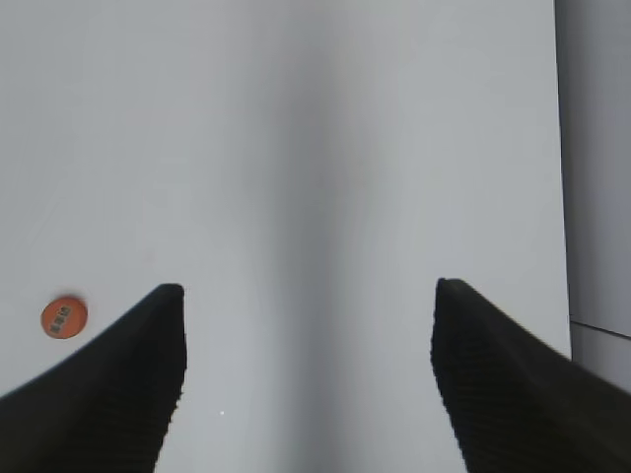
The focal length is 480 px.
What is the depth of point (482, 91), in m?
0.395
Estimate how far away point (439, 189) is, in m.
0.392
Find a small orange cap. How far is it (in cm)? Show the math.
Location: (64, 315)
Opposite edges: (64, 297), (64, 338)
Span in the image = 338 - 297 = 41 px
Actual span ~ 2.9 cm
Depth = focal length * actual span / span in the image = 480 * 2.9 / 41 = 34.0 cm
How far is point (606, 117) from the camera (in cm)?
42.1
